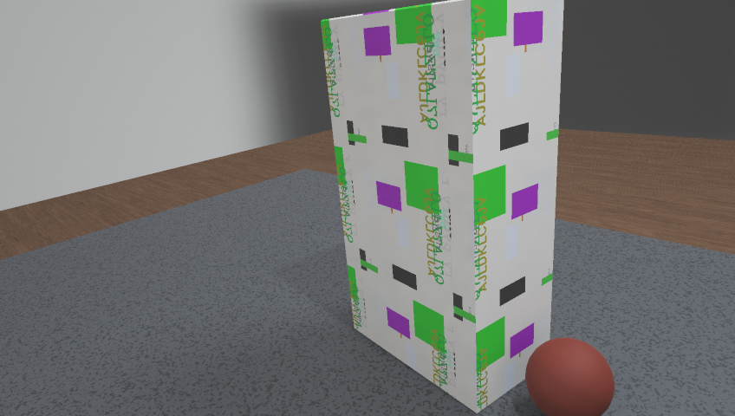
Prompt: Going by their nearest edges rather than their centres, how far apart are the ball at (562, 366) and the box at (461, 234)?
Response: 0.9 cm

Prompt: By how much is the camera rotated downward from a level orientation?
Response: 19 deg

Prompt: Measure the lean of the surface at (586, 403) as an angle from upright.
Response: 8 deg

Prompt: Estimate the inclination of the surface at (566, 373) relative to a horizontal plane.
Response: 47 deg

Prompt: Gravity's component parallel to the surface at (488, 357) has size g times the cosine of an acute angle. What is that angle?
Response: 0 deg

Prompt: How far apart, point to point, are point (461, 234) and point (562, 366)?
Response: 7.6 cm

